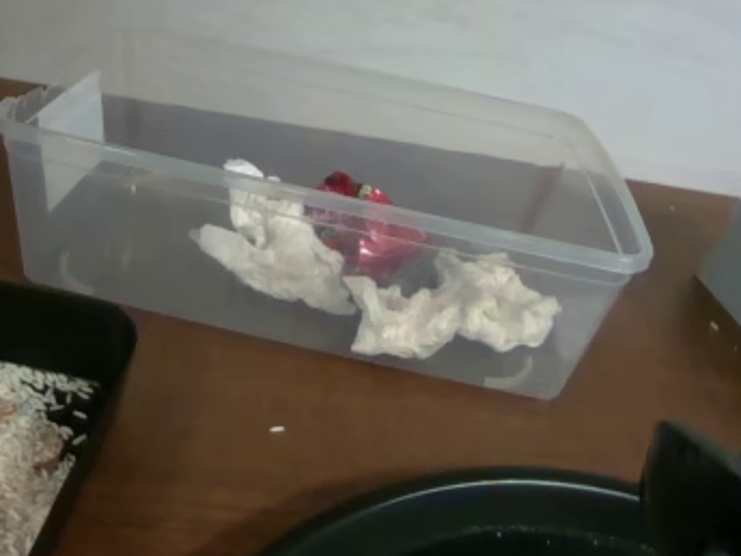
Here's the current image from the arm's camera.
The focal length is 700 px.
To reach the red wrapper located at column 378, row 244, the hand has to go right.
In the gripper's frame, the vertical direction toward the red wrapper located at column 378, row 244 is down.
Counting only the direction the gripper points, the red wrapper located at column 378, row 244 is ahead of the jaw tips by 20.5 cm.
